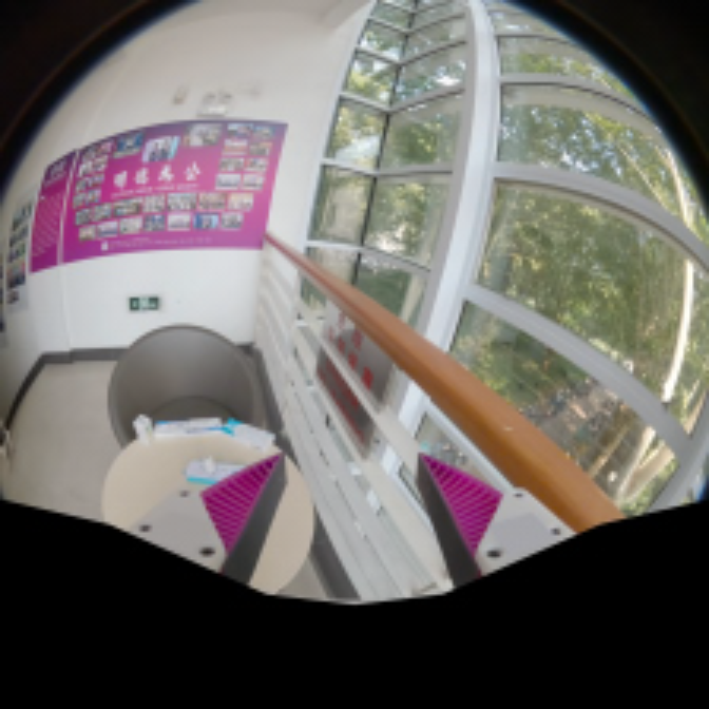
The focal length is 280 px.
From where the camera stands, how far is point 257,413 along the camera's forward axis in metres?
1.210

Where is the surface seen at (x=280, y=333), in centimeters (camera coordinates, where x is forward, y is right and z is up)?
(165.0, -45.7, 12.0)

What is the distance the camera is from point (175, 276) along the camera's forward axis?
1.974 meters

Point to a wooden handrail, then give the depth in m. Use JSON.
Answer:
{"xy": [444, 381], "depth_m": 0.380}

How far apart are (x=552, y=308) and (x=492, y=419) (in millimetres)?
1111

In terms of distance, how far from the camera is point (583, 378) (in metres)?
0.920

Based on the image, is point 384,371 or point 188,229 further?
point 188,229

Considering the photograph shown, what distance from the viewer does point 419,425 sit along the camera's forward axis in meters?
1.992

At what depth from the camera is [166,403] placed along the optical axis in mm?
1182

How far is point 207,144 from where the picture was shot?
149.4 centimetres

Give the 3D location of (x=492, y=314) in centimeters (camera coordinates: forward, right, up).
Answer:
(141.5, 77.1, 21.7)

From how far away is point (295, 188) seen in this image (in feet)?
6.745

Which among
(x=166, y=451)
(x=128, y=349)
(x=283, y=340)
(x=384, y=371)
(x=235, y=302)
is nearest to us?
(x=384, y=371)

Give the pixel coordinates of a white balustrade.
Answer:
(318,397)

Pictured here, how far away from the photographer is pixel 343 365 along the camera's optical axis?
2.484 feet

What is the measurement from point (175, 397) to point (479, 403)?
1.423 meters

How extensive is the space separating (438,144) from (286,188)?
1.313 meters

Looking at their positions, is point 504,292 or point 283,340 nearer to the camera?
point 504,292

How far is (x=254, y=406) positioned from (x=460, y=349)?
1.241 meters
